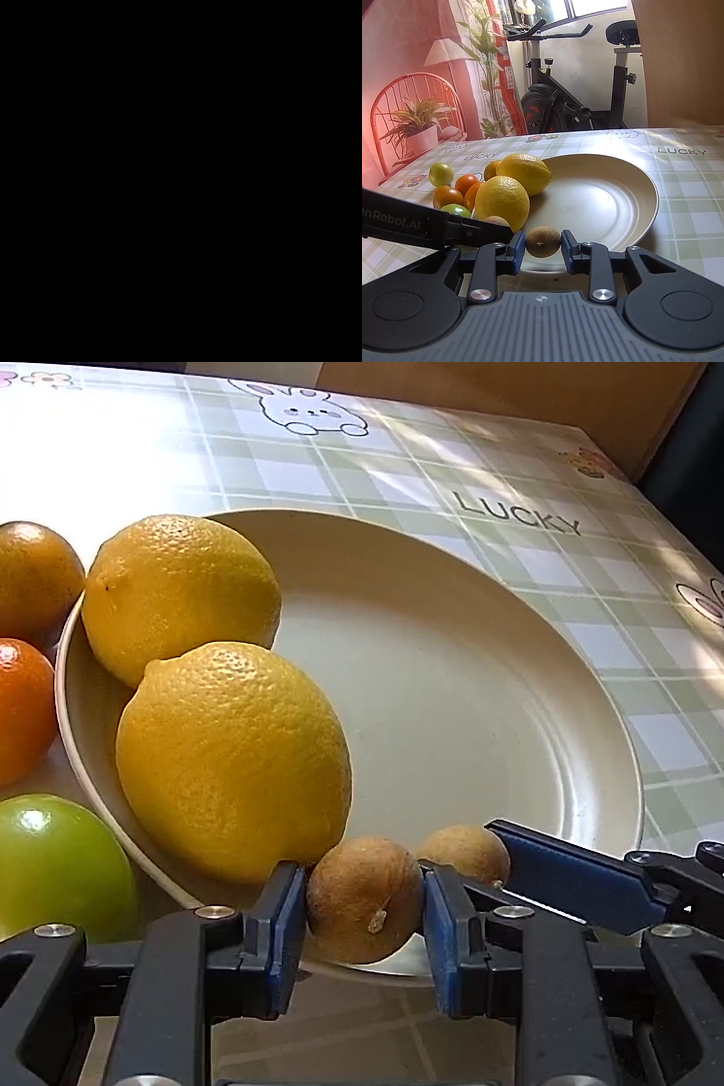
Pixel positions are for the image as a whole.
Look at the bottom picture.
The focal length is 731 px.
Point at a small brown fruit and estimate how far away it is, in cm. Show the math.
Pixel: (363, 900)
Edges: (362, 963), (366, 837)
Size in the image = √((366 - 362)² + (963 - 837)²) = 126 px
Real size ≈ 2.5 cm
Depth = focal length × real size / size in the image = 731 × 2.5 / 126 = 14.5 cm
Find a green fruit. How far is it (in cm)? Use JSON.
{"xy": [36, 874], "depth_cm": 13.3}
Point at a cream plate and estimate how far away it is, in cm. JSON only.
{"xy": [473, 685], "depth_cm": 28.0}
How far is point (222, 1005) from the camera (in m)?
0.097
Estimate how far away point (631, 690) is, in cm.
32.5
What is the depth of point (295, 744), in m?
0.163
